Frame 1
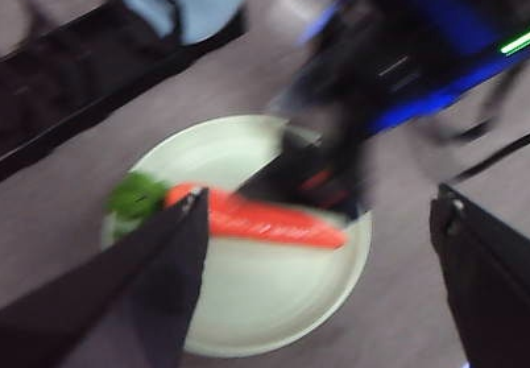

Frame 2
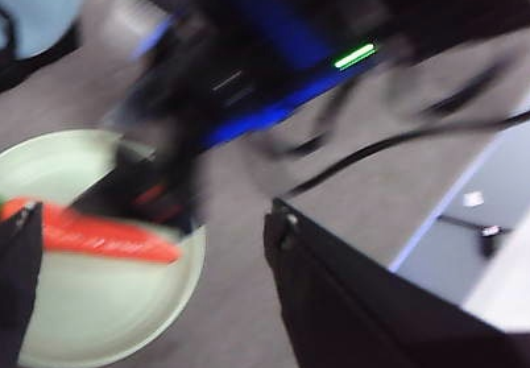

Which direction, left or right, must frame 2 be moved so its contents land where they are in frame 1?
Right
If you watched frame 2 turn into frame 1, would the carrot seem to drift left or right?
Right
